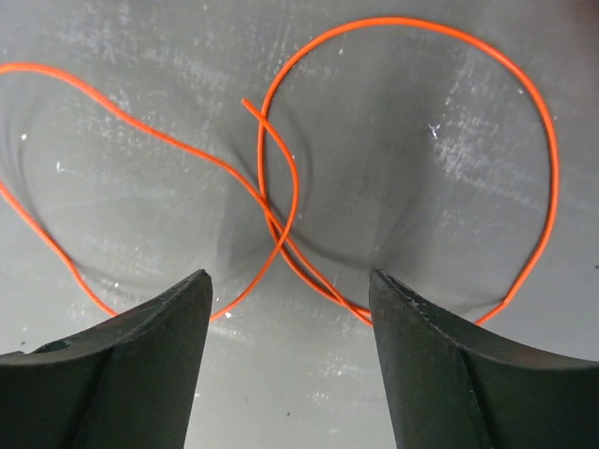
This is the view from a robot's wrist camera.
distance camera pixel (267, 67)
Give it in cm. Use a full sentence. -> From the viewpoint of this photo, pixel (267, 67) is 12.2 centimetres away.
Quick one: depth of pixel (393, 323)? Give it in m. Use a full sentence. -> Relative to the camera, pixel (393, 323) sits at a depth of 0.113 metres.
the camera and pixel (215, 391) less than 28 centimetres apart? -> yes
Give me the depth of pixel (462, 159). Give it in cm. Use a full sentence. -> In camera coordinates, pixel (462, 159) has a depth of 12.7 centimetres.
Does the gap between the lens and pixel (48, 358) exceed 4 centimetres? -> yes
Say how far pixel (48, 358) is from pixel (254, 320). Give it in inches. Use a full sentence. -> The Euclidean distance from pixel (48, 358) to pixel (254, 320) measures 4.6 inches.
